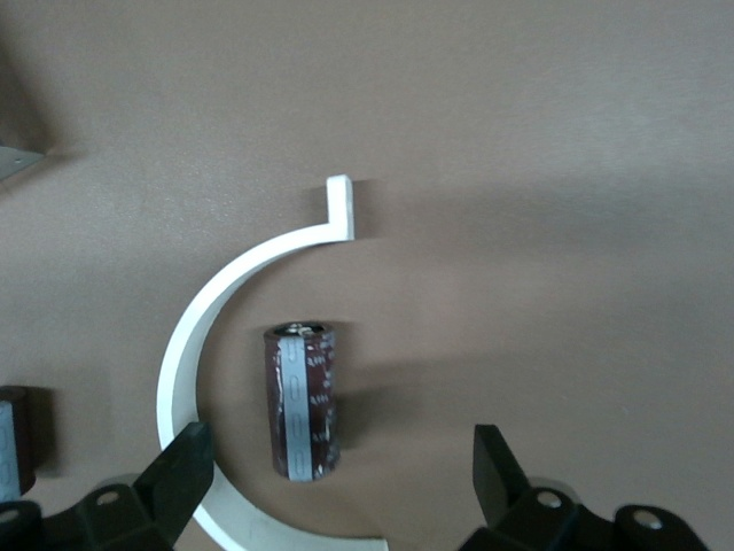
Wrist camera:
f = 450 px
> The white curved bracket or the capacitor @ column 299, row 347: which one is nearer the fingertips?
the capacitor
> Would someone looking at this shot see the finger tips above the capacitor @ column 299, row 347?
no
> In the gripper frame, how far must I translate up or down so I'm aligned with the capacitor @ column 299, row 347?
up 3.5 cm
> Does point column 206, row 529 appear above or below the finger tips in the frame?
below
